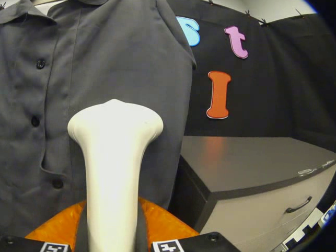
Relative to the spot at <47, 242>, how far back does the spot at <73, 58> sit? approximately 5.8 inches
How much farther from the viewer is the grey buttoned shirt located at <66, 92> than the white garment steamer located at <113, 170>? approximately 3.1 inches
So how far away from us is the spot at <9, 149> in this picture? approximately 6.5 inches
Is the distance from the camera to the spot at <76, 64> smaller than the distance from the camera to the spot at <257, 99>? yes
Distance of the spot at <86, 43> from the lens? approximately 7.9 inches
Depth of the spot at <199, 103> from the viewer? approximately 39.9 inches
